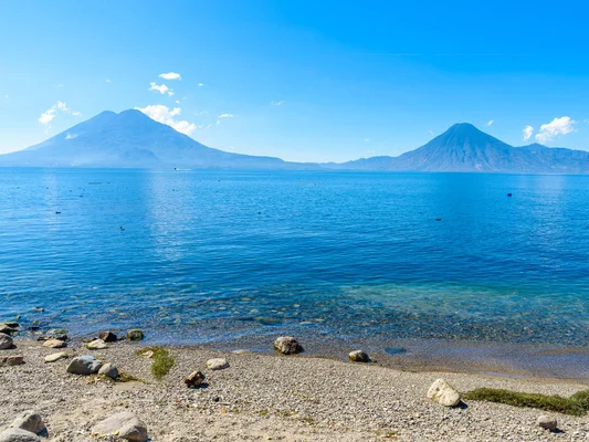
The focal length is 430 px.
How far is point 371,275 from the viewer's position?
40375 mm

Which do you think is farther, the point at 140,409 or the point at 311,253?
the point at 311,253

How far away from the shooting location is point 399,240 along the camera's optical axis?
60399 mm

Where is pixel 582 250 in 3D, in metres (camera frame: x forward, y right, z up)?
(53.20, 36.41, -3.73)

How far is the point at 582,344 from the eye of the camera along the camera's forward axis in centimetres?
2541

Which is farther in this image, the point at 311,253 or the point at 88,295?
the point at 311,253

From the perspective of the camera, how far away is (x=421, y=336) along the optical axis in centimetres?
2667

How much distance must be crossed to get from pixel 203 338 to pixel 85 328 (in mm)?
7987

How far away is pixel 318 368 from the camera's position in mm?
21567

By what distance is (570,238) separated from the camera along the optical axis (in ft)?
206

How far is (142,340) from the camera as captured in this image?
2583 centimetres

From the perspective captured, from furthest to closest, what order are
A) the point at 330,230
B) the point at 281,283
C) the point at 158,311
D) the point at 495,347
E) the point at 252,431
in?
the point at 330,230, the point at 281,283, the point at 158,311, the point at 495,347, the point at 252,431

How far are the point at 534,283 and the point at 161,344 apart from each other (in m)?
32.1

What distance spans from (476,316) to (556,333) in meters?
4.89

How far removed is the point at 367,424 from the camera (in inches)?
599

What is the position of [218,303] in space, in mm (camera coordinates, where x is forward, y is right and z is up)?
(32477, -5750, -6241)

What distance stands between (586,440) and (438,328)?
13.5 m

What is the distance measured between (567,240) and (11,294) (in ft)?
220

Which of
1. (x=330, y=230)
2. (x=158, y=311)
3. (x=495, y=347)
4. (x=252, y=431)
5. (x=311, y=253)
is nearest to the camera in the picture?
(x=252, y=431)

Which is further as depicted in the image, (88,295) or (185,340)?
(88,295)

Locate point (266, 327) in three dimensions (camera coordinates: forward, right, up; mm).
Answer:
(28137, -1803, -7017)

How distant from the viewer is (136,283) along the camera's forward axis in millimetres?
37783

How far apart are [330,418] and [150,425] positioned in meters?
6.28
